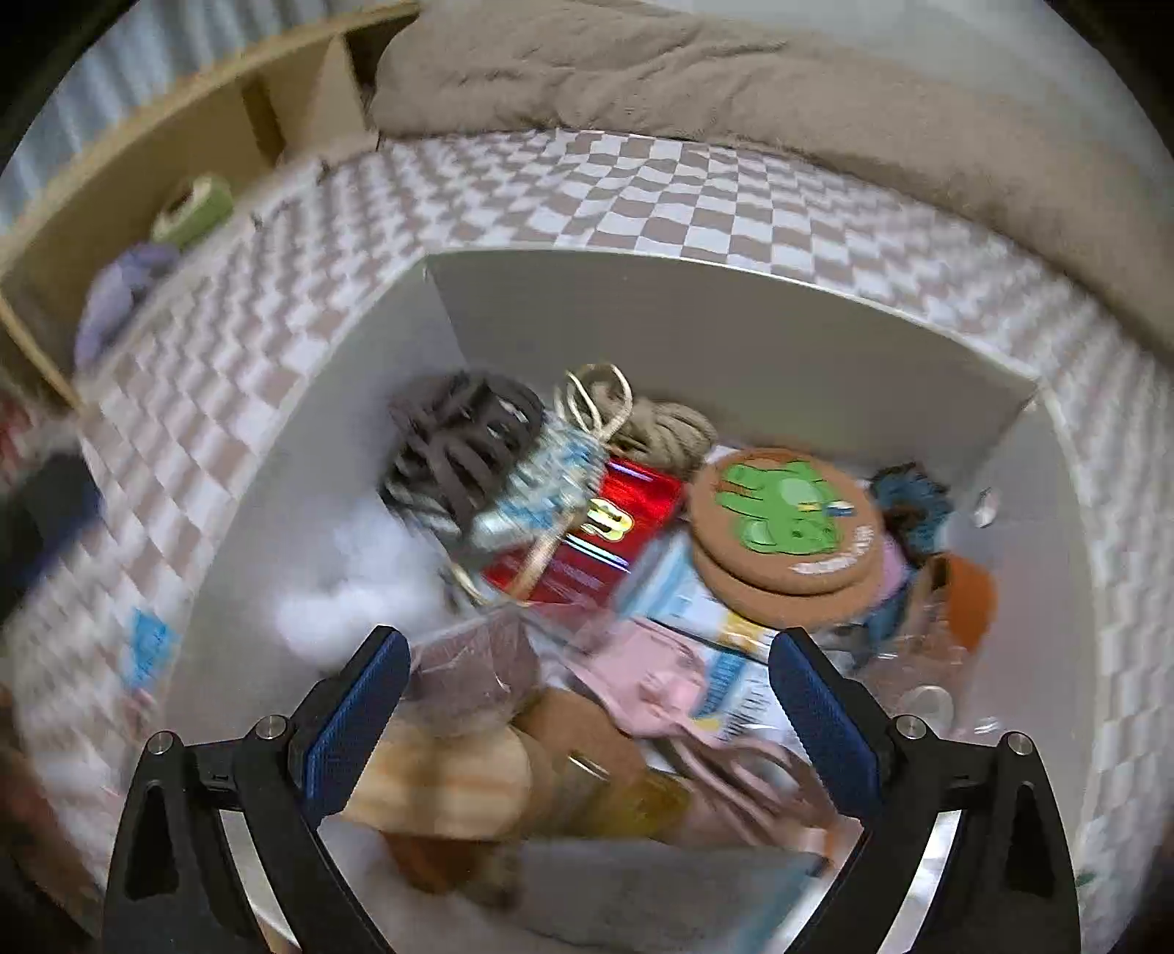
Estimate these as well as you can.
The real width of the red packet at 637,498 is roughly 3 centimeters.
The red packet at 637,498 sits 20 centimeters from the camera.
